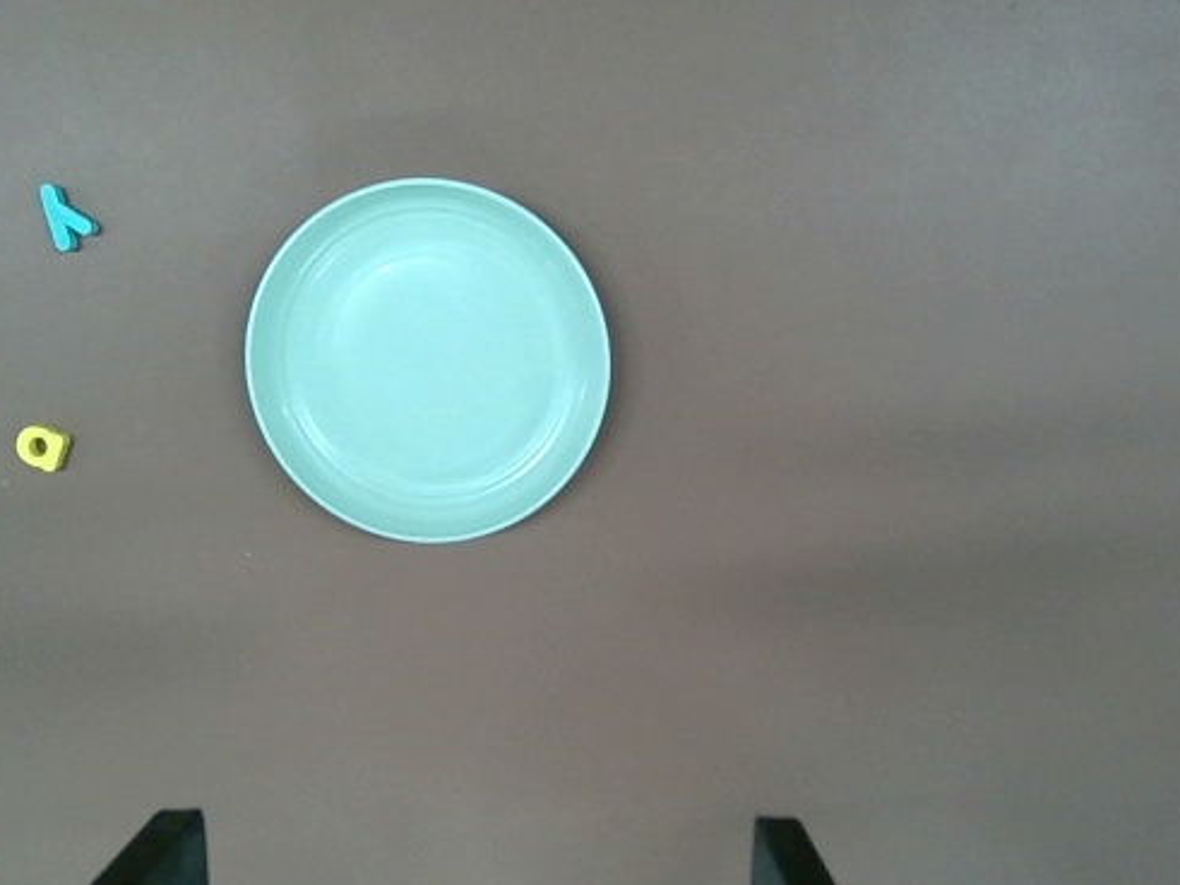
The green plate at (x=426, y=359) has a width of 200 millimeters.
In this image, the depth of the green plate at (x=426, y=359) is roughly 528 millimeters.
